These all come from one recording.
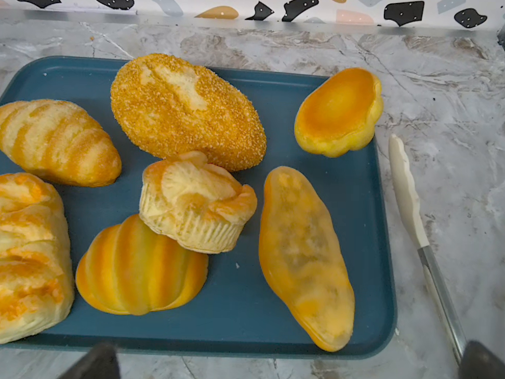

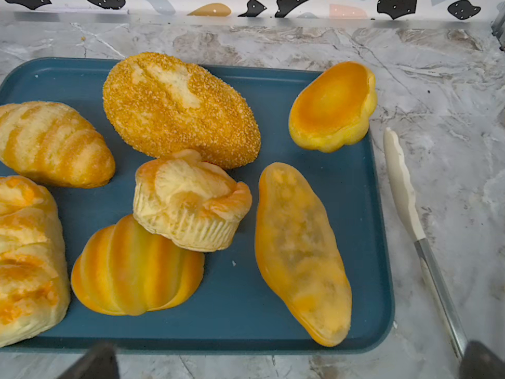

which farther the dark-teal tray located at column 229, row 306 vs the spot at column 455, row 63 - the spot at column 455, row 63
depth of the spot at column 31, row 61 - 40 centimetres
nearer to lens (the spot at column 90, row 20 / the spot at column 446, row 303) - the spot at column 446, row 303
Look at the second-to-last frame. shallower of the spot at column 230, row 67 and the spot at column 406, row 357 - the spot at column 406, row 357
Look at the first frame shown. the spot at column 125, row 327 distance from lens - 28 centimetres
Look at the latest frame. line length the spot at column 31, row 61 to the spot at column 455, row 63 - 50 centimetres
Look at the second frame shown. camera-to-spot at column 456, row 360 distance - 26 centimetres
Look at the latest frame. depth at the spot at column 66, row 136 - 31 centimetres
